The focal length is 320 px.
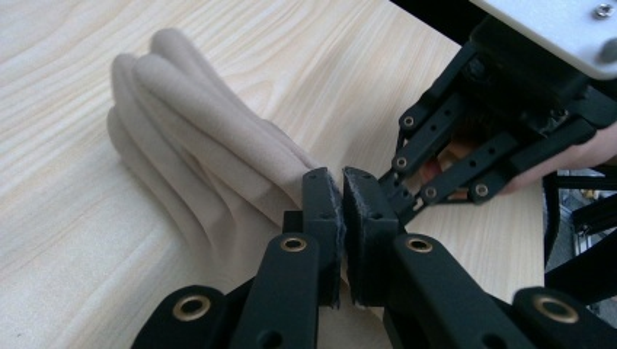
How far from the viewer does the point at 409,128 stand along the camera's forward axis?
0.170m

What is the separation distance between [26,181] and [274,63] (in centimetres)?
16.8

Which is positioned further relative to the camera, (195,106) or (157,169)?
(157,169)

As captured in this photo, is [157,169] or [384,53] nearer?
[157,169]

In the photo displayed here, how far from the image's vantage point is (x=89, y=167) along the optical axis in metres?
0.158

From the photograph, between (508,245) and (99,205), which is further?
(508,245)

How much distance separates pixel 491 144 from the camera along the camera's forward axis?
0.493ft

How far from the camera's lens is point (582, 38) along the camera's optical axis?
10.5cm

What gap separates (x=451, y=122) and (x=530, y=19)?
0.058 meters

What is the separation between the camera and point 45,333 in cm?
12.2

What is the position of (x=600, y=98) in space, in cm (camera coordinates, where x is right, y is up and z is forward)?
(12.7, 3.3, 13.7)

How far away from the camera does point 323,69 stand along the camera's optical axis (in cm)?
25.9

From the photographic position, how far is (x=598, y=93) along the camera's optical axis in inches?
5.41

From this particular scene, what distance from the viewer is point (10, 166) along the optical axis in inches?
5.78

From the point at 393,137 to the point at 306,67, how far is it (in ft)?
0.291

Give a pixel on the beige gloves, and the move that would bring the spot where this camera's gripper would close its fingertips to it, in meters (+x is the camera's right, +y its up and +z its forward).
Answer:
[197, 131], offset (-0.051, 0.024, 0.004)

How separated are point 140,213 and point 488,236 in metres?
0.224

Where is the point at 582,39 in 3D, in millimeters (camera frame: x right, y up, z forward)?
(92, 45, 105)
